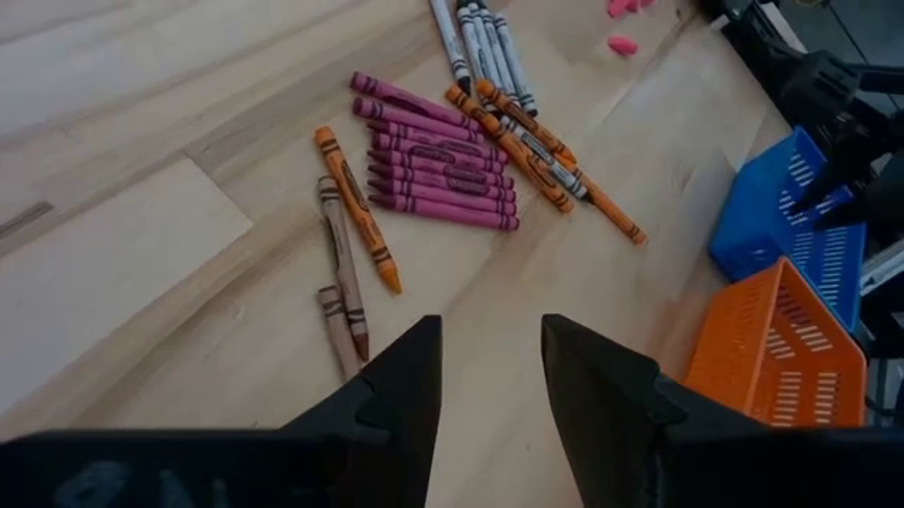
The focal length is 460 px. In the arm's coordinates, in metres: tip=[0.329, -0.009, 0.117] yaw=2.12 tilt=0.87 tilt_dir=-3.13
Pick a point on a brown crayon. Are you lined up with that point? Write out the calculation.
Brown crayon: pixel (346, 280)
Going straight down, the gripper lands at: (339, 384)
Offset right in the picture ≈ -0.002 m
Offset up in the picture ≈ 0.048 m
Picture right, in the arm's axes = (cos(yaw), sin(yaw)) = (cos(2.12), sin(2.12)) = (-0.522, 0.853)
Picture up, in the arm's axes = (-sin(yaw), cos(yaw)) = (-0.853, -0.522)
Move = offset right · picture right + offset up · picture up = -0.002 · (-0.522, 0.853) + 0.048 · (-0.853, -0.522) = (-0.040, -0.027) m
New position = tip + move = (0.329, -0.009) + (-0.040, -0.027) = (0.289, -0.036) m
Distance to move = √((-0.040)² + (-0.027)²) = 0.048 m
Lined up (within 0.02 m)? 0.048 ≥ 0.02, so no
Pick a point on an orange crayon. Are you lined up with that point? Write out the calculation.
Orange crayon: pixel (534, 168)
Going straight down, the gripper lands at: (339, 384)
Offset right in the picture ≈ 0.111 m
Offset up in the picture ≈ 0.139 m
Picture right, in the arm's axes = (cos(yaw), sin(yaw)) = (cos(2.12), sin(2.12)) = (-0.522, 0.853)
Picture up, in the arm's axes = (-sin(yaw), cos(yaw)) = (-0.853, -0.522)
Move = offset right · picture right + offset up · picture up = 0.111 · (-0.522, 0.853) + 0.139 · (-0.853, -0.522) = (-0.177, 0.022) m
New position = tip + move = (0.329, -0.009) + (-0.177, 0.022) = (0.152, 0.013) m
Distance to move = √((-0.177)² + 0.022²) = 0.178 m
Lined up (within 0.02 m)? 0.178 ≥ 0.02, so no
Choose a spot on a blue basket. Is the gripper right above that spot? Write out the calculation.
Blue basket: pixel (760, 233)
Going straight down, the gripper lands at: (339, 384)
Offset right in the picture ≈ 0.286 m
Offset up in the picture ≈ 0.115 m
Picture right, in the arm's axes = (cos(yaw), sin(yaw)) = (cos(2.12), sin(2.12)) = (-0.522, 0.853)
Picture up, in the arm's axes = (-sin(yaw), cos(yaw)) = (-0.853, -0.522)
Move = offset right · picture right + offset up · picture up = 0.286 · (-0.522, 0.853) + 0.115 · (-0.853, -0.522) = (-0.247, 0.184) m
New position = tip + move = (0.329, -0.009) + (-0.247, 0.184) = (0.082, 0.175) m
Distance to move = √((-0.247)² + 0.184²) = 0.308 m
Lined up (within 0.02 m)? 0.308 ≥ 0.02, so no
